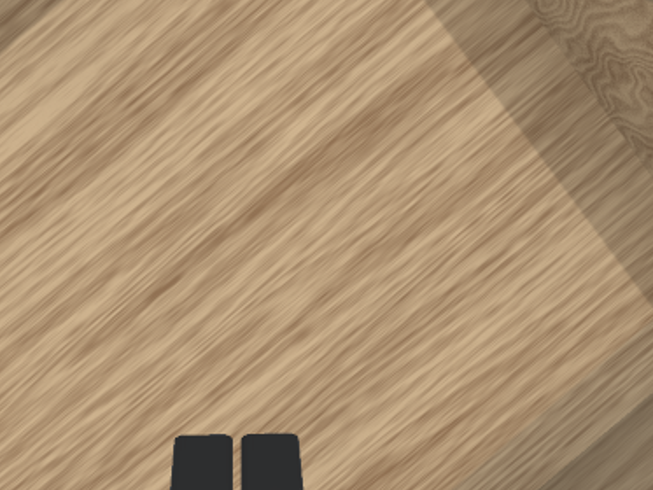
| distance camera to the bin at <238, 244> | 0.216 metres |
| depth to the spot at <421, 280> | 0.227 metres |
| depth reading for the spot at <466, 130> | 0.227 metres |
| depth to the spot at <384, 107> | 0.222 metres |
